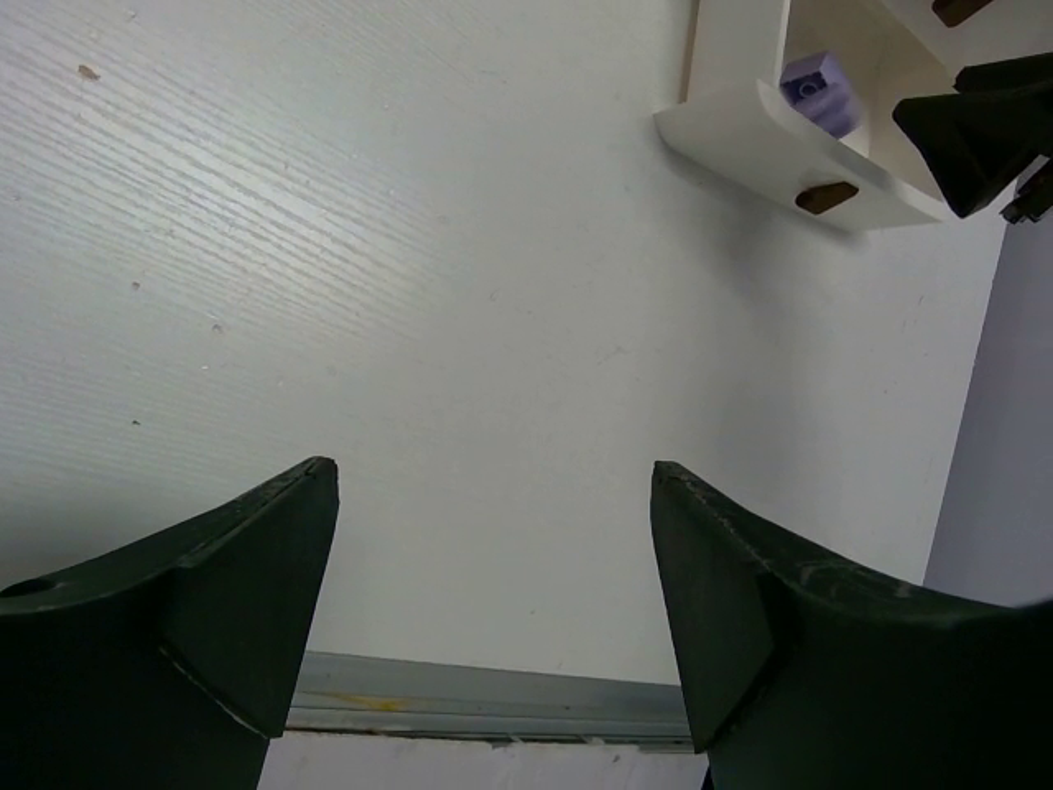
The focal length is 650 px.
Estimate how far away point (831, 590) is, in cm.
7.5
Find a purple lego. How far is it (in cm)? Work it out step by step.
Location: (816, 89)
Endpoints: (799, 59), (845, 136)
Size in pixels = √((845 − 799)² + (136 − 59)²) = 90 px
True size ≈ 6.4 cm
Depth = focal length × true size ÷ size in pixels = 650 × 6.4 ÷ 90 = 46.2 cm
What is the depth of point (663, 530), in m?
0.134
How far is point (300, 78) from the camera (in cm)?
28.5
